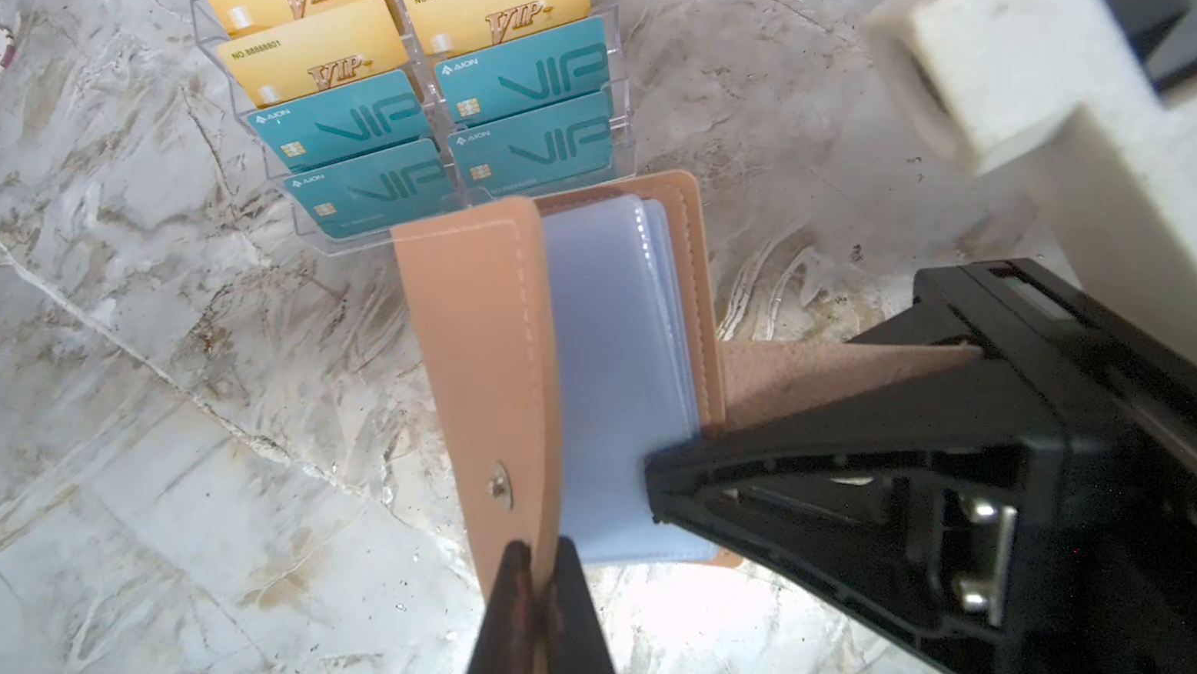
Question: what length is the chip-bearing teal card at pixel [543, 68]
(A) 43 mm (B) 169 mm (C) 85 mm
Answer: C

